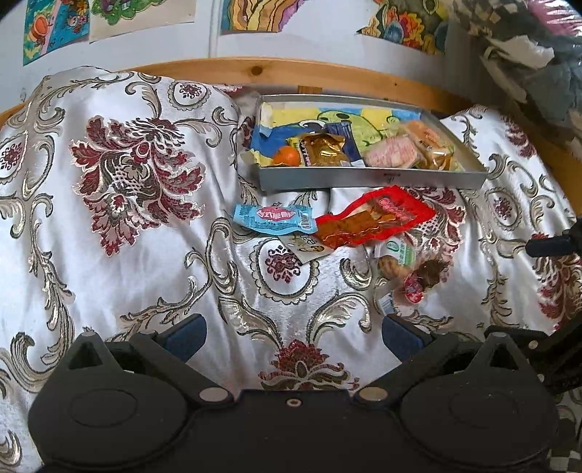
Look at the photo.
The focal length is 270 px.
farther target (the spot at (359,337), the blue packet located at (273,218)) - the blue packet located at (273,218)
the patterned bedspread located at (152,255) camera range - 212 millimeters
the grey tray located at (370,180) range from camera - 326 millimeters
